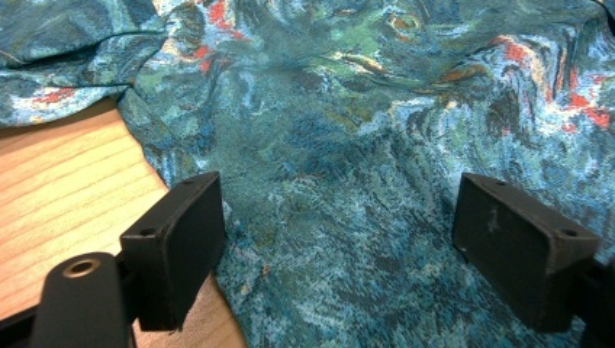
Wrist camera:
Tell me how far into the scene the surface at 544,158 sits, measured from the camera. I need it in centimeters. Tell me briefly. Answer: From the lens, the surface at 544,158 is about 11.8 centimeters away.
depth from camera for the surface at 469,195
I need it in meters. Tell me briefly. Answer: From the lens, the surface at 469,195 is about 0.083 meters away.
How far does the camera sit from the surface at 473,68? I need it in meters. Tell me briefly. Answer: The surface at 473,68 lies at roughly 0.127 meters from the camera.
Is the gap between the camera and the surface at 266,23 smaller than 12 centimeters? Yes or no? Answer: no
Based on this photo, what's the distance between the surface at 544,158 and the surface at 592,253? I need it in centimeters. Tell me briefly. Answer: The 3D distance between the surface at 544,158 and the surface at 592,253 comes to 7.1 centimeters.
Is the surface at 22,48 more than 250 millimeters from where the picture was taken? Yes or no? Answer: no
